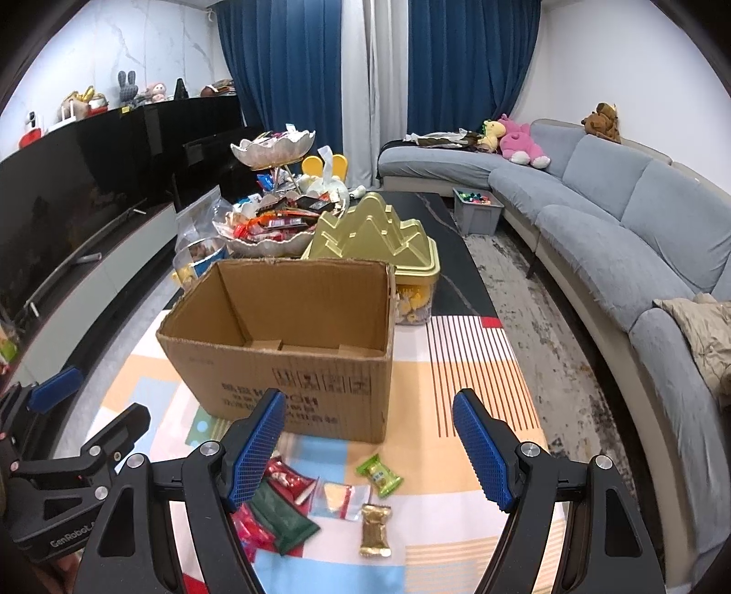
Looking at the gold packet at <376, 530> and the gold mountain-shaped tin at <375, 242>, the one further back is the gold mountain-shaped tin.
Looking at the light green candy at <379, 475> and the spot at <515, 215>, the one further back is the spot at <515, 215>.
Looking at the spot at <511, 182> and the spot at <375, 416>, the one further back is the spot at <511, 182>.
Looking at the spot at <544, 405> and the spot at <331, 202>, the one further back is the spot at <544, 405>.
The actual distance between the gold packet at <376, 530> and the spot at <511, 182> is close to 1.634 m.
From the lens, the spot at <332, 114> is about 2.026 m away.
